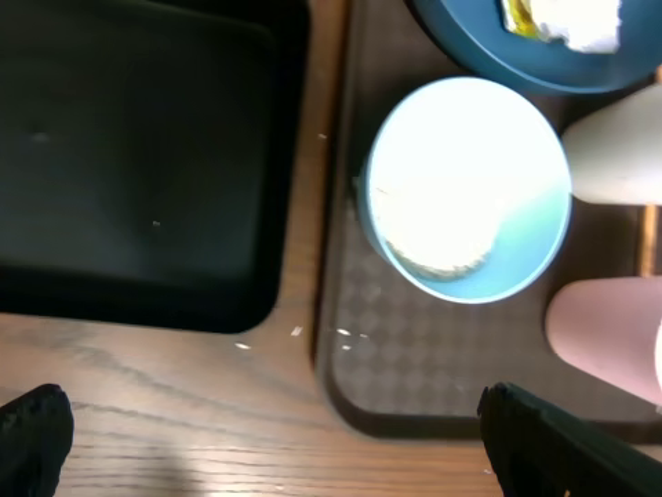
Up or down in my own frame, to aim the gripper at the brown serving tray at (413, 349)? The gripper should go down.
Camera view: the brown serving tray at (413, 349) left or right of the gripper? That's right.
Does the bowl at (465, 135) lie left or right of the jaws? For the bowl at (465, 135), it's right.
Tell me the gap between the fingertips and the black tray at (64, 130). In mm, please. 209 mm in a straight line.
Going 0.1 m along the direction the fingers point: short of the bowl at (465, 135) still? Yes.
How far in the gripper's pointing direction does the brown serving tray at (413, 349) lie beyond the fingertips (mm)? About 154 mm along the axis.
